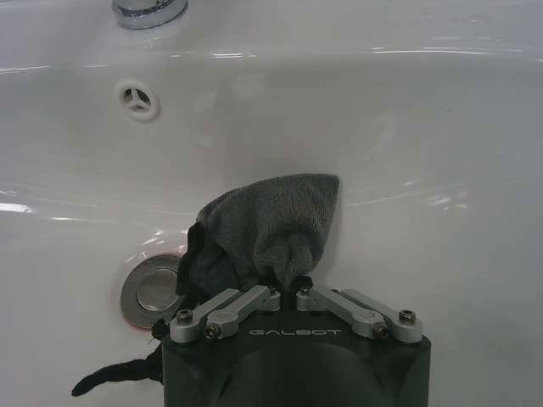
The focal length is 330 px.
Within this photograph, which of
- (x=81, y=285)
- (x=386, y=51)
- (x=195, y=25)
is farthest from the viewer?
(x=81, y=285)

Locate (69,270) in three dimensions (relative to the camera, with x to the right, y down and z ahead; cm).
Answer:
(-15.6, 5.2, 25.9)

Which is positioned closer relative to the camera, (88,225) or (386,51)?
(386,51)

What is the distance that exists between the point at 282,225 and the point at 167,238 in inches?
4.97

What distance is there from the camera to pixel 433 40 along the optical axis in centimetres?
16.8

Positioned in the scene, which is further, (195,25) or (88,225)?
(88,225)

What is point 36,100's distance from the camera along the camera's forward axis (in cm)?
21.7

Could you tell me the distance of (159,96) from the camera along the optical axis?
0.20 metres

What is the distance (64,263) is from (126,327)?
0.264ft

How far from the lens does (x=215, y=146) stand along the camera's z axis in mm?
217

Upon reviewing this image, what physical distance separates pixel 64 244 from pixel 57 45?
15.0 cm

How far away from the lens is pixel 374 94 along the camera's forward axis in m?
0.18

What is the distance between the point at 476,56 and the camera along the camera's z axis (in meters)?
0.16

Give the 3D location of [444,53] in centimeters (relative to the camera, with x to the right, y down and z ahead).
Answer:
(8.9, -7.6, 16.4)

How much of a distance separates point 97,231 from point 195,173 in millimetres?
104

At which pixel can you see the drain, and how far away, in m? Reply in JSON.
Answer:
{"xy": [153, 291], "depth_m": 0.241}

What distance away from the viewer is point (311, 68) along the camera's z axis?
6.88 inches

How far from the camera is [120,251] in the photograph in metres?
0.26

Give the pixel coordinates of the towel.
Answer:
(267, 227)
